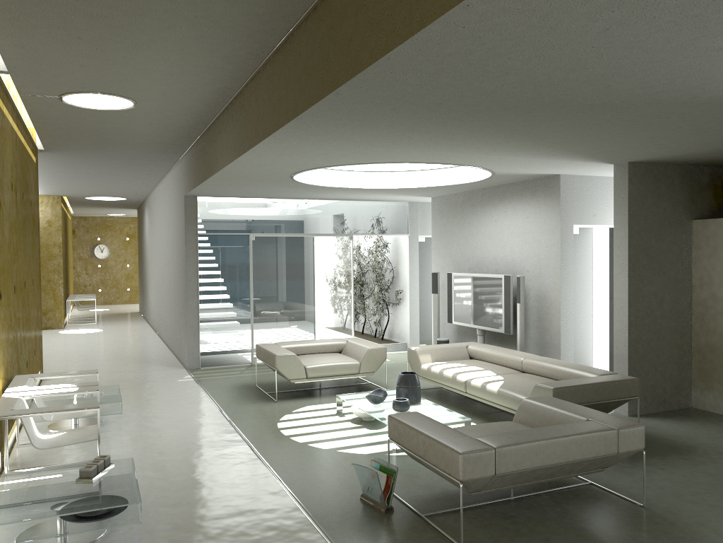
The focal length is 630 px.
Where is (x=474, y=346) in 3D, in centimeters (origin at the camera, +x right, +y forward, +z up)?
(144, 796, -95)

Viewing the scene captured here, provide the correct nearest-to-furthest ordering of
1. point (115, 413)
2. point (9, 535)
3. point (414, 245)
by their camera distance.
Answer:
point (9, 535), point (115, 413), point (414, 245)

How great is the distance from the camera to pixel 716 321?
6737 mm

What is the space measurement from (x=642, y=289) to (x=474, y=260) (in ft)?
9.60

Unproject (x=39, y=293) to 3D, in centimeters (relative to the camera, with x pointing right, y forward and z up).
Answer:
(-459, 894, -32)

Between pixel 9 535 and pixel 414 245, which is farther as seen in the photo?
pixel 414 245

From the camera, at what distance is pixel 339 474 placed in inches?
197

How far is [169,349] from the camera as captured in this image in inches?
467

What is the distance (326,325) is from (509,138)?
6080mm

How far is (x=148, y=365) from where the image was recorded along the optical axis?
10187 millimetres

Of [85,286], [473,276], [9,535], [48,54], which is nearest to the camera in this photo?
[9,535]

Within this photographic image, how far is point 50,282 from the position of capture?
15.4 meters

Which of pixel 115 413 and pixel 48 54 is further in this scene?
pixel 115 413

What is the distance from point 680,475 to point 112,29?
5338mm

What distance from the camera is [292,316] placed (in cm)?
1038

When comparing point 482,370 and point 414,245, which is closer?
point 482,370

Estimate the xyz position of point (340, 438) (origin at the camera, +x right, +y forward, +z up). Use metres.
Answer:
(-0.20, 5.98, -1.60)

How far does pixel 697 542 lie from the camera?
3.77m

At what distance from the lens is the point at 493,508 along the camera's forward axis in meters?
4.30

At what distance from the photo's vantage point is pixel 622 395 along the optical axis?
227 inches

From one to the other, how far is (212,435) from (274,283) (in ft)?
14.3

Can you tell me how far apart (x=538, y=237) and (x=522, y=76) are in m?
4.84

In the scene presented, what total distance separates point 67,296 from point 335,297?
10.6 metres
